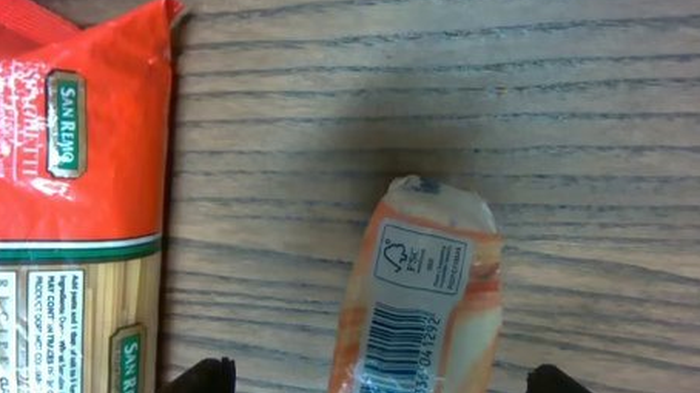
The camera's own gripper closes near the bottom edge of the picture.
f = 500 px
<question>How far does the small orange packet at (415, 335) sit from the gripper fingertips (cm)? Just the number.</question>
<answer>1.3</answer>
